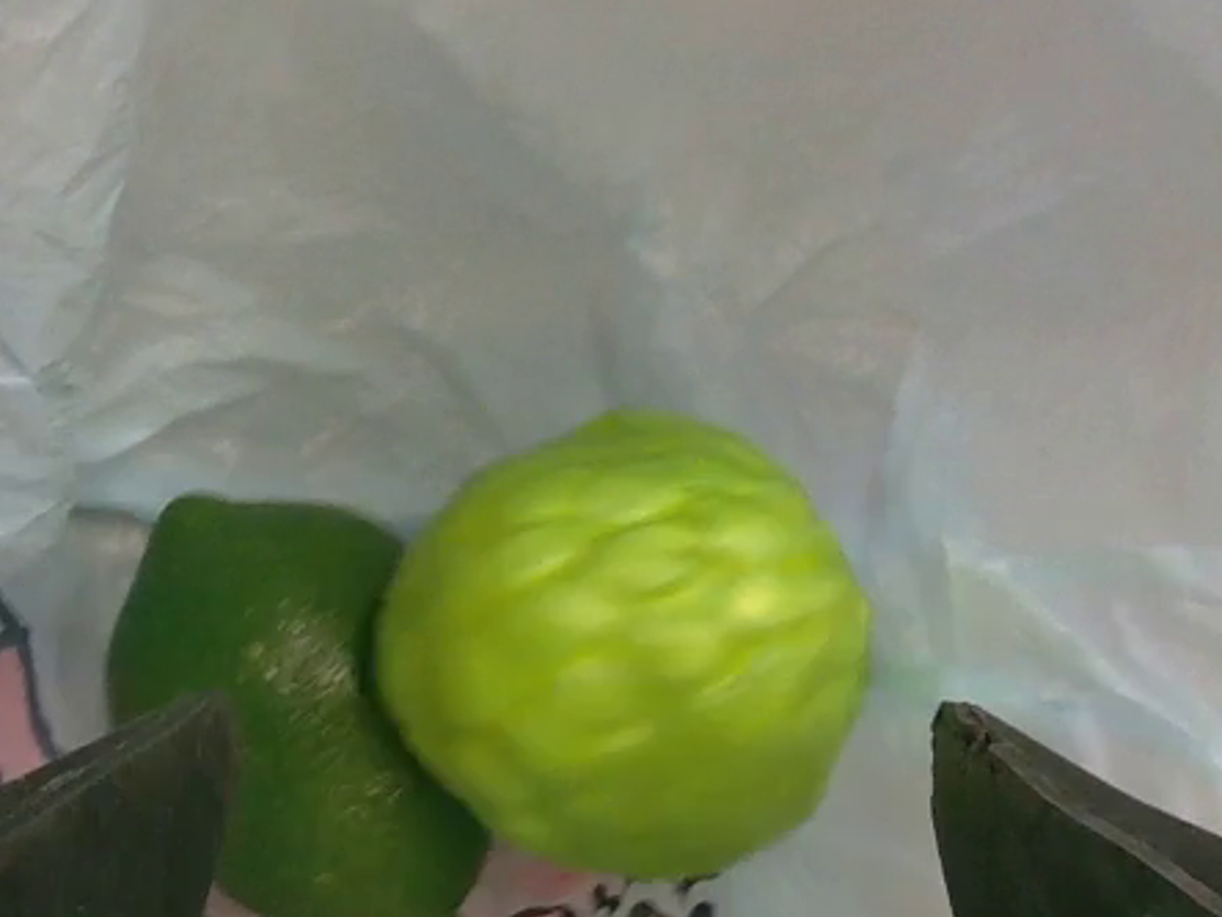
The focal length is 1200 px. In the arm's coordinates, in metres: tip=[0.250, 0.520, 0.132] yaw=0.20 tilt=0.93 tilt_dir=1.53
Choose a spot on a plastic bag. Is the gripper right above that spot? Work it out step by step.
Plastic bag: pixel (1118, 229)
Spot straight below the gripper: (436, 680)
Offset right in the image: about 0.176 m
Offset up in the image: about 0.115 m
Image right, in the arm's axes = (cos(yaw), sin(yaw)) = (cos(0.20), sin(0.20)) = (0.980, 0.199)
Image up, in the arm's axes = (-sin(yaw), cos(yaw)) = (-0.199, 0.980)
Move = offset right * image right + offset up * image up = 0.176 * (0.980, 0.199) + 0.115 * (-0.199, 0.980) = (0.150, 0.148) m
Target = tip + move = (0.250, 0.520) + (0.150, 0.148) = (0.400, 0.668) m
Length of the move = sqrt(0.150^2 + 0.148^2) = 0.211 m
Lined up (within 0.02 m)? 0.211 >= 0.02, so no
